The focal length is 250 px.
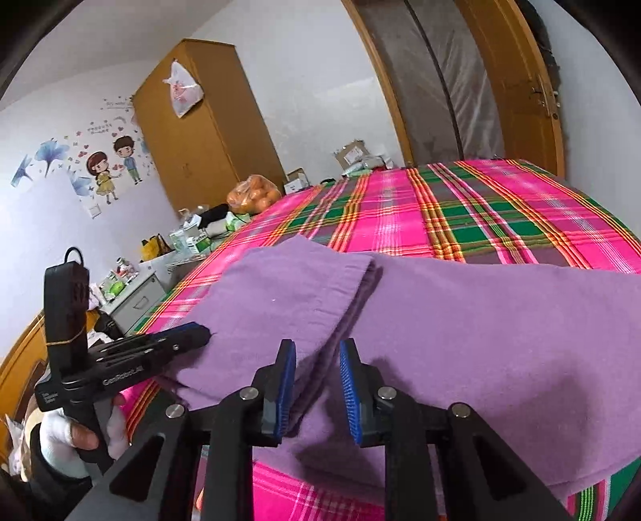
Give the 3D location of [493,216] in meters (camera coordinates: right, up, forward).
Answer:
(0.224, 0.083, 0.247)

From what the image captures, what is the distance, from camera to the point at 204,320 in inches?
8.88

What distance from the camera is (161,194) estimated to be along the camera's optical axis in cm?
167.8

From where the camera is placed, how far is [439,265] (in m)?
0.188

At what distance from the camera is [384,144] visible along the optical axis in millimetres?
1474

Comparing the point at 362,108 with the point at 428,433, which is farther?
the point at 362,108

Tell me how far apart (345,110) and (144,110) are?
1.616 meters

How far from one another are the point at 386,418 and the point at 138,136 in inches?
94.51

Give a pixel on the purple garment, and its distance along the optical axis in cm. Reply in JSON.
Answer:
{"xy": [481, 321], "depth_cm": 13.3}

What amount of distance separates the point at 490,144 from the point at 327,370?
6.901ft

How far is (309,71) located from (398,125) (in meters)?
0.769

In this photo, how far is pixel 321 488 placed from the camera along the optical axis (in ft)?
0.298

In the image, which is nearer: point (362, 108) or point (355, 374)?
point (355, 374)

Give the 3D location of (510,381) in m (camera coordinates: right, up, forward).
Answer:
(0.104, -0.054, 0.094)

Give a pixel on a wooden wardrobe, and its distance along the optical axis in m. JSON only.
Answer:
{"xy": [200, 132], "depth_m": 1.262}

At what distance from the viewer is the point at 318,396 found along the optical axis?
13.4 cm

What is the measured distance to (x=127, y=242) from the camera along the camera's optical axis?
55.93 inches

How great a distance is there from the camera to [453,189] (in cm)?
36.3

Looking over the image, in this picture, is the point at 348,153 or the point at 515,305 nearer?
the point at 515,305
